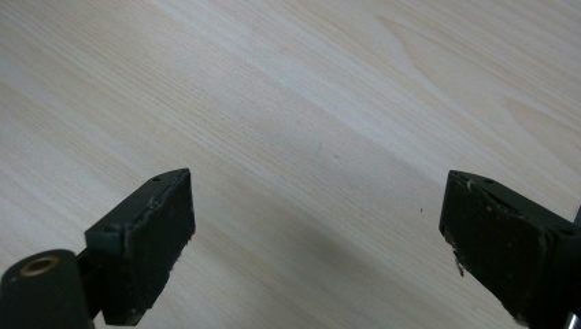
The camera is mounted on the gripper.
depth of the spot at pixel (350,136)	16 cm
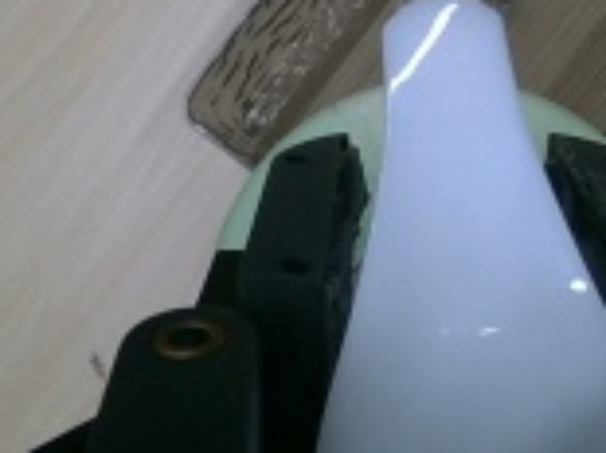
depth of the spot at pixel (478,123)	11 cm
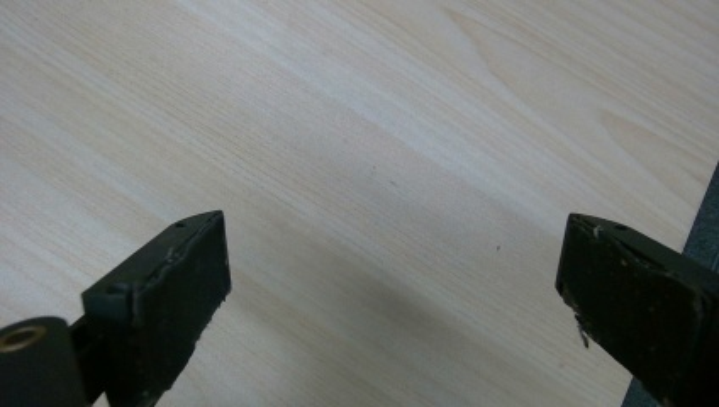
depth of the spot at pixel (261,229)	15 cm
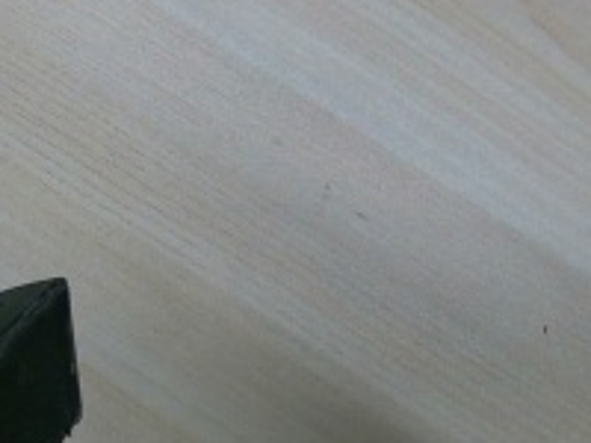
depth of the spot at pixel (497,39)	17 cm
